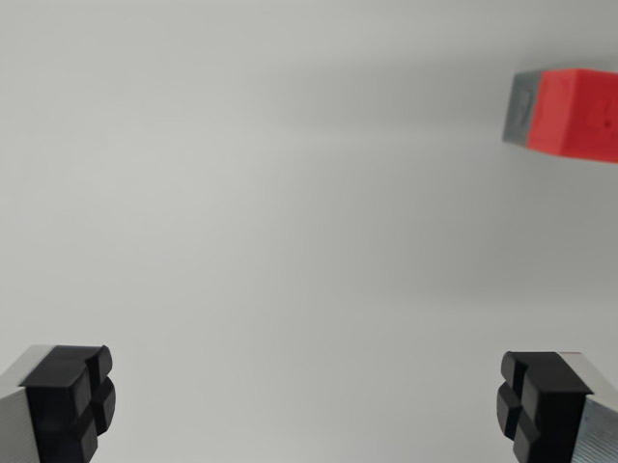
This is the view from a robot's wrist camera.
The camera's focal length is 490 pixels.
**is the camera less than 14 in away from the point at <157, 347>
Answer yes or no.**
No.

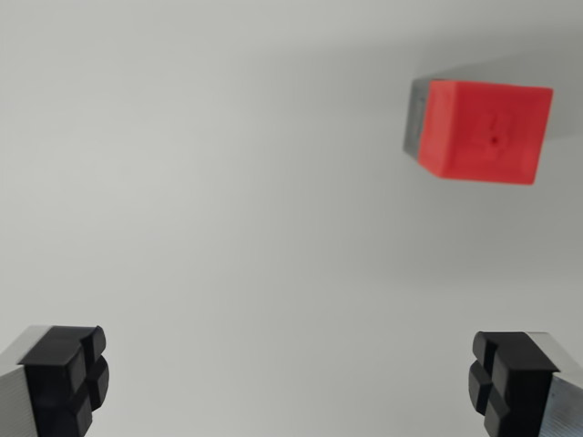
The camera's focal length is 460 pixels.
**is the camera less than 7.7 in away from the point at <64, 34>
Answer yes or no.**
No.

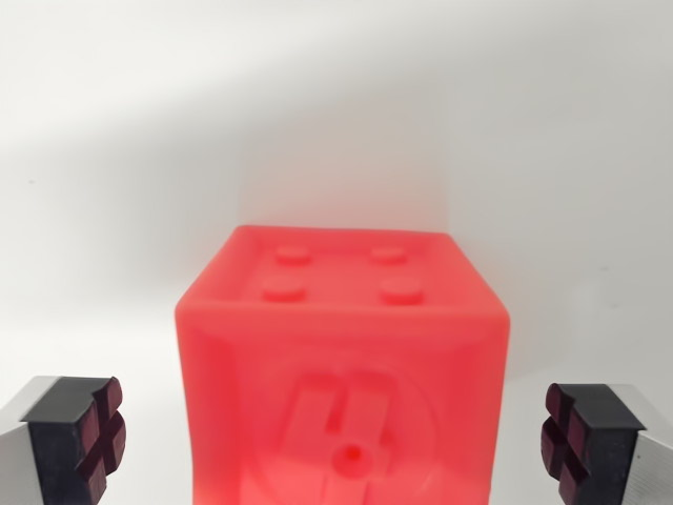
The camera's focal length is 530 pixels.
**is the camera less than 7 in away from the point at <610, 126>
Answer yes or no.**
Yes.

